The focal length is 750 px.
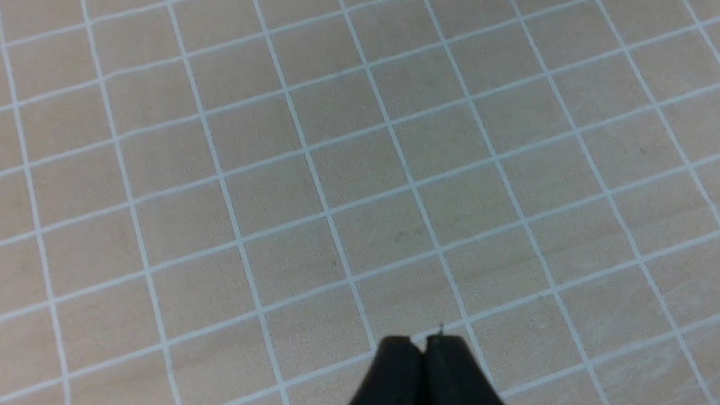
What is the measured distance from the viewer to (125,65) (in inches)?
16.85

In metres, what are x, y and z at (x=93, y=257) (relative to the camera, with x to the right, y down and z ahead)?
(-0.134, 0.028, 0.388)

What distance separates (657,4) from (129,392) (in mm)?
356

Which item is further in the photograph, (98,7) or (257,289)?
(98,7)

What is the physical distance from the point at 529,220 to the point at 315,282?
11.5 centimetres

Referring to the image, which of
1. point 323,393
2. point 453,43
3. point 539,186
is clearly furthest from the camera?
point 453,43

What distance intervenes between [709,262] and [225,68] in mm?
279

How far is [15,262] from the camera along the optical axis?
389mm

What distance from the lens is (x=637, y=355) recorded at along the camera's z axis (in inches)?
14.04

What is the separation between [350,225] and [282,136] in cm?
6.4

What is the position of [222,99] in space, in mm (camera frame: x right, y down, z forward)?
(-75, -56, 417)

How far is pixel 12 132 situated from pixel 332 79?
173mm

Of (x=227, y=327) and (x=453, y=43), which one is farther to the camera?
(x=453, y=43)

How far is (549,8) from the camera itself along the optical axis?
1.412 feet

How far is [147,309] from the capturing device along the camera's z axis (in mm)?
376

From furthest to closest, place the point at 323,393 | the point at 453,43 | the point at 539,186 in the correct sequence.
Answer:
the point at 453,43, the point at 539,186, the point at 323,393

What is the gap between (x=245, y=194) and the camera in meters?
0.40

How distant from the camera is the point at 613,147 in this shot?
15.62 inches

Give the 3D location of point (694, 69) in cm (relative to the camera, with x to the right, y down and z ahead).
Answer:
(18.9, -7.5, 41.2)

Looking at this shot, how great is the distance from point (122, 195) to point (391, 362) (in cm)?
32.2

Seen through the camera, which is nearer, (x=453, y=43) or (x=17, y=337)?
(x=17, y=337)

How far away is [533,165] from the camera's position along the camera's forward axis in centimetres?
39.5

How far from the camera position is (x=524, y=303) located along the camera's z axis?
368 millimetres
